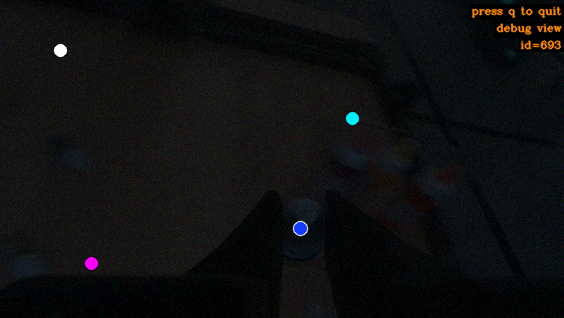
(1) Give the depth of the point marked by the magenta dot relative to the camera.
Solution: 27.3 cm.
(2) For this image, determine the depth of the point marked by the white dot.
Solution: 39.7 cm.
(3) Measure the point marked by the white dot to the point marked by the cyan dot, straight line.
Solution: 39.7 cm.
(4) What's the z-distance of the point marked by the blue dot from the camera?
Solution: 10.0 cm.
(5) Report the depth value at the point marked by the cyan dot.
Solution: 50.2 cm.
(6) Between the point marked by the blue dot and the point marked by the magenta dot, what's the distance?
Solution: 24.9 cm.
